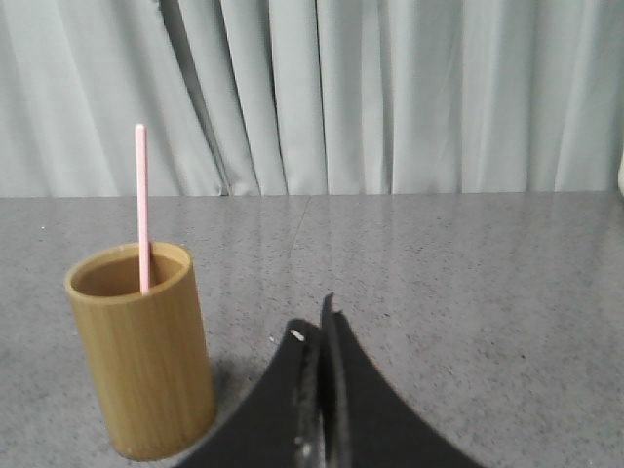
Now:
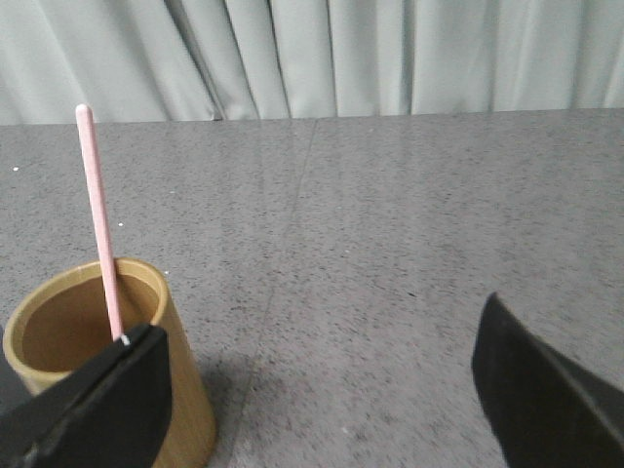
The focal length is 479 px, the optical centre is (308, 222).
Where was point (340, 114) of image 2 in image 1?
[331, 192]
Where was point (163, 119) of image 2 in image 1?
[176, 194]
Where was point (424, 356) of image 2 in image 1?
[396, 356]
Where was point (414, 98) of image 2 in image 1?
[394, 181]
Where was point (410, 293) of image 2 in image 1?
[386, 314]
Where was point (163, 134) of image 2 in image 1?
[176, 204]
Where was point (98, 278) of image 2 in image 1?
[135, 256]
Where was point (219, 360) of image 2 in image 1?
[219, 359]
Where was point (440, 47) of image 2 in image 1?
[413, 138]
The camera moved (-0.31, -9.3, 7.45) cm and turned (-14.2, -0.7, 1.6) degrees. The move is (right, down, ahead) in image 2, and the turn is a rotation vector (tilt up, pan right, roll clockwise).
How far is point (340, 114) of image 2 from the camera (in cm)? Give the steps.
Same point in image 1: (331, 192)
Lens distortion: small
With the camera's turn undone = (331, 192) rotated by (14.2, 0.7, -1.6) degrees = (336, 68)
Shift in y = 68 - 114 = -46 px
Pixels from centre = 68 - 222 = -154 px
Depth = (focal length * move down - pixels from centre * move ahead) / shift = (479 * (-9.3) - (-154) * 7.45) / (-46) = (-4454.7 - (-1147.3)) / (-46) = -3307.4 / (-46) = 71.9 cm
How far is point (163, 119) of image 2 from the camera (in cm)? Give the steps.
Same point in image 1: (176, 194)
Lens distortion: small
With the camera's turn undone = (176, 194) rotated by (14.2, 0.7, -1.6) degrees = (174, 75)
Shift in y = 75 - 119 = -44 px
Pixels from centre = 75 - 222 = -147 px
Depth = (focal length * move down - pixels from centre * move ahead) / shift = (479 * (-9.3) - (-147) * 7.45) / (-44) = (-4454.7 - (-1095.15)) / (-44) = -3359.55 / (-44) = 76.4 cm
